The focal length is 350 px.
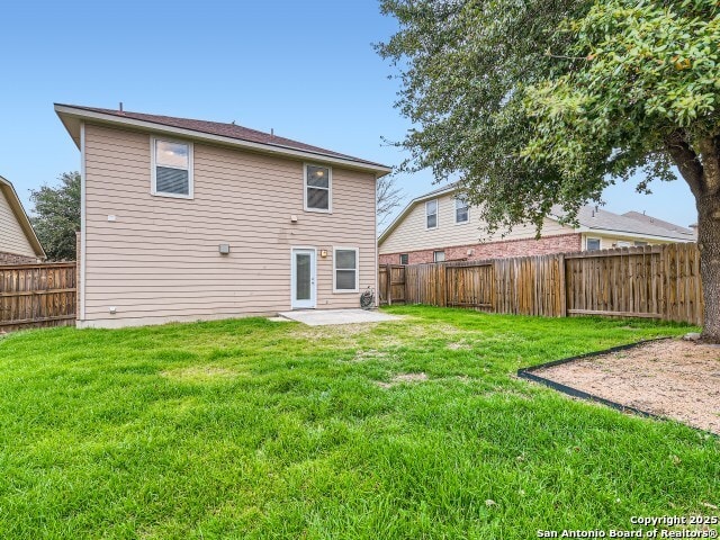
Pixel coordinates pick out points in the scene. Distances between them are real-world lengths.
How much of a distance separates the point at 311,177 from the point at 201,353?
6.82 meters

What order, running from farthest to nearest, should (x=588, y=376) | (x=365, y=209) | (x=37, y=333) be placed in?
(x=365, y=209) > (x=37, y=333) > (x=588, y=376)

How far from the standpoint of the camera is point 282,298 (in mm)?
9836

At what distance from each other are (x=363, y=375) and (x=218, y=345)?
9.45 feet

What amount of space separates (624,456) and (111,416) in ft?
11.8

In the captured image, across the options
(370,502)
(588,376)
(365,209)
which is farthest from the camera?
(365,209)

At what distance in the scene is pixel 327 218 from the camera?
10.5 meters

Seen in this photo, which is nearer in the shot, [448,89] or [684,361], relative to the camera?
[684,361]

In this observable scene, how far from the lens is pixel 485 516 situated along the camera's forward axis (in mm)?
1569

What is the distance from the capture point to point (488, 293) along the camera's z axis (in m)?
10.7

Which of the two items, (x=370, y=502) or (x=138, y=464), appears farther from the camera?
(x=138, y=464)

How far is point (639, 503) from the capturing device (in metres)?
1.64

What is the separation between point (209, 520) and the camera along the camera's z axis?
5.32 ft

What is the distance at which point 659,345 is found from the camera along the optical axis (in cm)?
503

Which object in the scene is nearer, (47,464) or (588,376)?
(47,464)

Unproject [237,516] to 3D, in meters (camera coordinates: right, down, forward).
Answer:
(-0.58, 1.17, 1.64)

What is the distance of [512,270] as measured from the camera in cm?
1002

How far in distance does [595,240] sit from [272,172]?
12.9 m

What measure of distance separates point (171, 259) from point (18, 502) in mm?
7448

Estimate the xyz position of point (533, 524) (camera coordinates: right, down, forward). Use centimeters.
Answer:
(76, 112, 151)

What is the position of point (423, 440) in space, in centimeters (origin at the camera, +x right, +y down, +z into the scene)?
(41, 110, 223)

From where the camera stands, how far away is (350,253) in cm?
1089

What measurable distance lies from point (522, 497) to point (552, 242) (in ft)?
47.2
